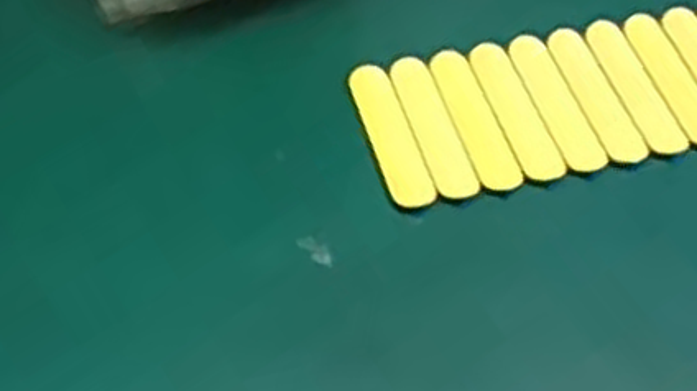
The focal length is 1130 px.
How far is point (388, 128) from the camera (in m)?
0.390
